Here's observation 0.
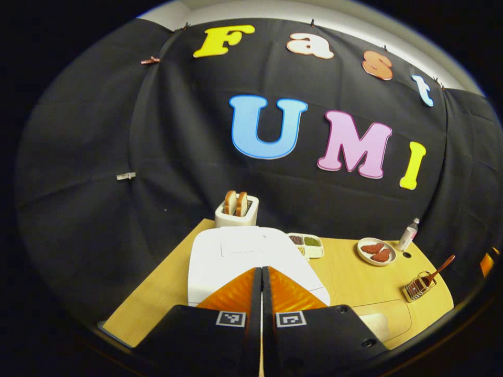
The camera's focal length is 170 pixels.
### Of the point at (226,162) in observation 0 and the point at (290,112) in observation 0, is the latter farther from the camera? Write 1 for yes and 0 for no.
0

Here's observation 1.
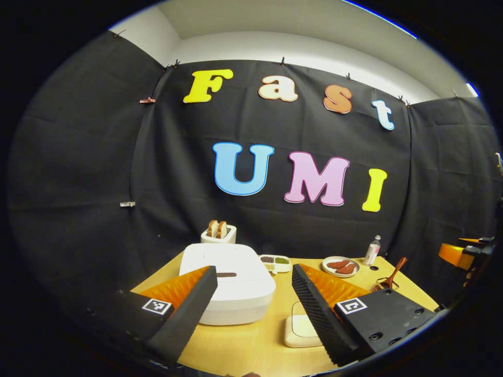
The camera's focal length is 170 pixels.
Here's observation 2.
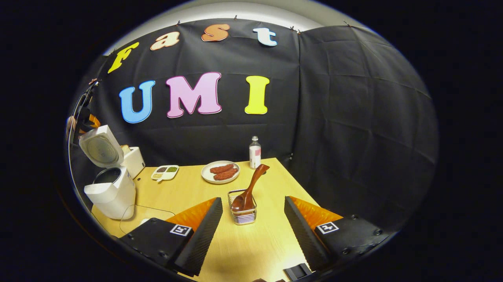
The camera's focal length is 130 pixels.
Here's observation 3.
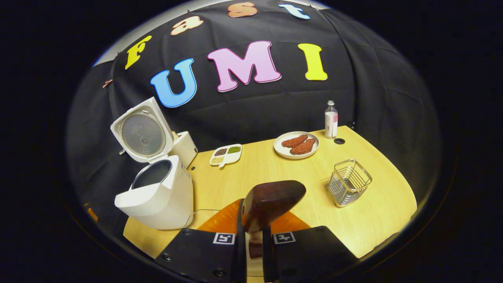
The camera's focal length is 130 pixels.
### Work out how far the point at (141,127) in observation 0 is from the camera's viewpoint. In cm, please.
~65.5 cm

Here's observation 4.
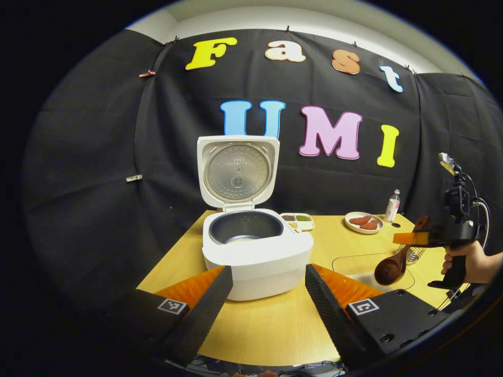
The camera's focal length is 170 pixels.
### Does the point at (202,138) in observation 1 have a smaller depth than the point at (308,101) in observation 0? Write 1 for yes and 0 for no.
0

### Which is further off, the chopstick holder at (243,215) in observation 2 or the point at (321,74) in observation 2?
the point at (321,74) in observation 2

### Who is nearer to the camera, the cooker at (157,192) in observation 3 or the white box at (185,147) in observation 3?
the cooker

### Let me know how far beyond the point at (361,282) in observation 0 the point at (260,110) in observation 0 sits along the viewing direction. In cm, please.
~24.9 cm

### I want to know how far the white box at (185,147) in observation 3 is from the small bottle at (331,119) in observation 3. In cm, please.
~72.4 cm

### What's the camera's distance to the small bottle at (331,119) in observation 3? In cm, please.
~47.3 cm

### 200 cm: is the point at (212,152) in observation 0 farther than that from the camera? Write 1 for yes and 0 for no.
0

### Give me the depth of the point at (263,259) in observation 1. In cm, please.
~75.8 cm

